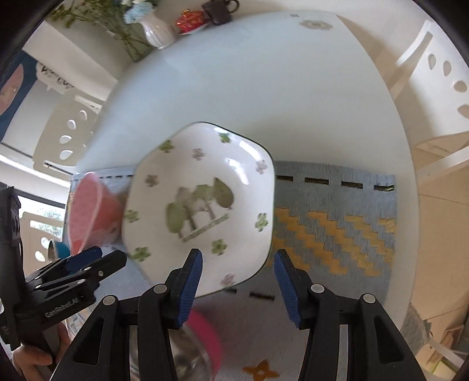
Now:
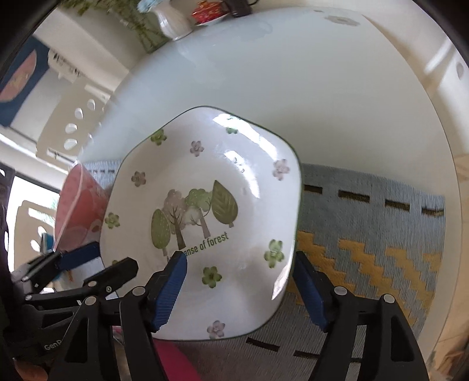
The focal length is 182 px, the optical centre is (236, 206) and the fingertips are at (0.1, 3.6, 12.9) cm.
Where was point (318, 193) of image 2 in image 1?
[289, 181]
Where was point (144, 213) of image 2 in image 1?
[159, 207]
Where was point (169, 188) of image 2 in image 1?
[179, 186]
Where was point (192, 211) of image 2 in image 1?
[199, 201]
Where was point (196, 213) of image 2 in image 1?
[203, 202]
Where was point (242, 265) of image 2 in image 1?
[240, 234]
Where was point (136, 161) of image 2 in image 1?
[148, 167]
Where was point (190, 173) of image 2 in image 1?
[195, 173]
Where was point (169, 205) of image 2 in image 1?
[180, 199]
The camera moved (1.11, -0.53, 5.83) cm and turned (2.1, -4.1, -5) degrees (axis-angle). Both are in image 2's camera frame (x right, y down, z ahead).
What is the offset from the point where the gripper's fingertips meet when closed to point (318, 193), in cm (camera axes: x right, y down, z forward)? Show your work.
Match in image 1: (289, 181)
Lens distortion: too large to triangulate
Estimated depth ≈ 13.2 cm
Right of the camera ≈ 6.4 cm
Down from the camera ≈ -1.0 cm
From the fingertips = (right, down, depth) - fingertips = (6.4, -1.0, 13.2) - (0.1, 3.6, 12.9) = (6.3, -4.6, 0.3) cm
Between the fingers? no
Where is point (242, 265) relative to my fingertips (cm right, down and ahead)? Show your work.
Match in image 1: (240, 234)
Lens distortion: too large to triangulate
Estimated depth ≈ 11.7 cm
Right of the camera = (x - centre x) * depth / focal length = (242 - 236) * 11.7 / 182 = 0.4 cm
Down from the camera = (y - centre y) * depth / focal length = (265 - 206) * 11.7 / 182 = 3.8 cm
From the fingertips = (right, down, depth) - fingertips = (0.4, 3.8, 11.7) - (0.1, 3.6, 12.9) = (0.3, 0.2, -1.2) cm
Between the fingers? yes
